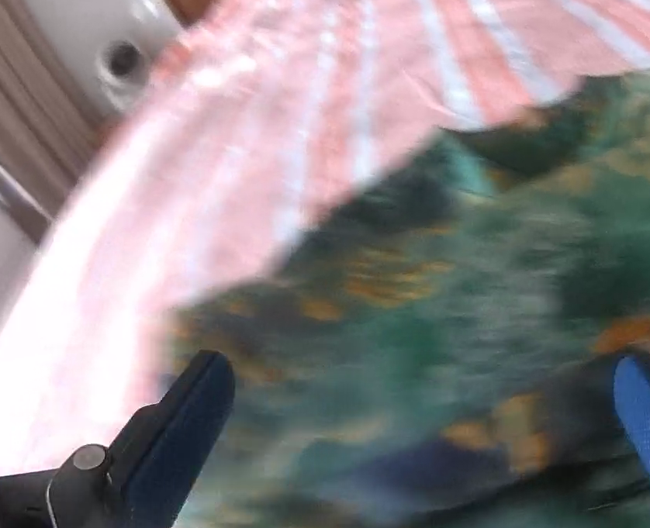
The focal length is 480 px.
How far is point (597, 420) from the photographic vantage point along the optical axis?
157 millimetres

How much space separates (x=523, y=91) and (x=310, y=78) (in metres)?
0.340

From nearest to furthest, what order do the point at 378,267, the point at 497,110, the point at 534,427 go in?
the point at 534,427
the point at 378,267
the point at 497,110

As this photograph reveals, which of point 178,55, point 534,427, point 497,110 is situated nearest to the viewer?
point 534,427

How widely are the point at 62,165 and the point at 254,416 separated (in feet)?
6.196

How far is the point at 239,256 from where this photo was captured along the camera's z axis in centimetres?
41.9

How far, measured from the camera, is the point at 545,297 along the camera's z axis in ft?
0.658

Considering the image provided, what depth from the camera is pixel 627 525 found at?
5.22 inches

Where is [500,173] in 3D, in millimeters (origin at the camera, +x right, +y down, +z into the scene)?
(114, -59, 293)

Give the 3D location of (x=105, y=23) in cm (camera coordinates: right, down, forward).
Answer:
(-95.1, -93.6, 165.1)

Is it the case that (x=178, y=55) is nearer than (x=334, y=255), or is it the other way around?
(x=334, y=255)

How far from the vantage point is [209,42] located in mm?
1216

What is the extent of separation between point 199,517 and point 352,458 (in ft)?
0.309

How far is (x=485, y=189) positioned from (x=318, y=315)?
129mm

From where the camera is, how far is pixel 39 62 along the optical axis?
65.53 inches

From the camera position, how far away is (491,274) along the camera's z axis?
0.228 meters

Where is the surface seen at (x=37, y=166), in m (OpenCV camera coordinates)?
(-1.174, -0.348, 1.649)

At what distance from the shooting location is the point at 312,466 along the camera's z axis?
8.22 inches

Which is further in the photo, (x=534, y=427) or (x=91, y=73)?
(x=91, y=73)

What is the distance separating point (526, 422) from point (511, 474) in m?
0.023

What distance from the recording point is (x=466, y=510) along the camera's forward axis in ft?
0.553

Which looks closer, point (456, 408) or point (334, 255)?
point (456, 408)

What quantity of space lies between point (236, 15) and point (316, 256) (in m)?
1.124
